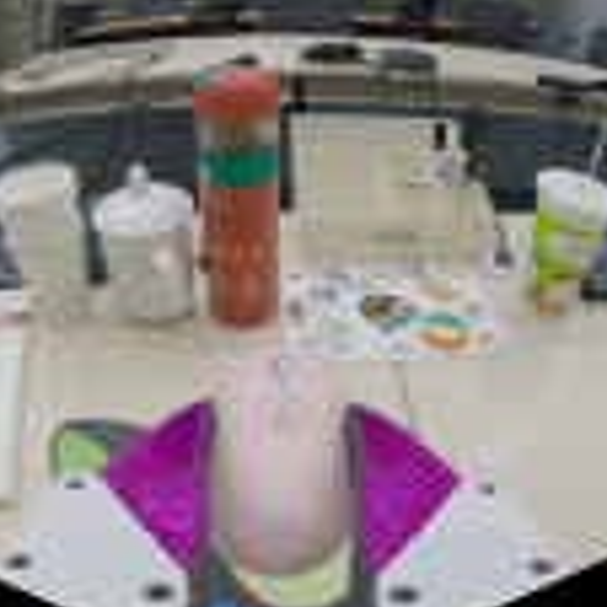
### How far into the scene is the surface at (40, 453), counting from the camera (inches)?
12 in or so.

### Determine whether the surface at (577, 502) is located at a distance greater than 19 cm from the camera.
Yes.

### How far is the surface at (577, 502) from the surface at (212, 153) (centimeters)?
Roughly 38 cm in a straight line.

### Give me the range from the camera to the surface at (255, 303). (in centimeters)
41 cm from the camera.

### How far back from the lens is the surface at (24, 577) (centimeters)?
Maybe 6 cm.

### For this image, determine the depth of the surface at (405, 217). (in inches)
That's 20 in.

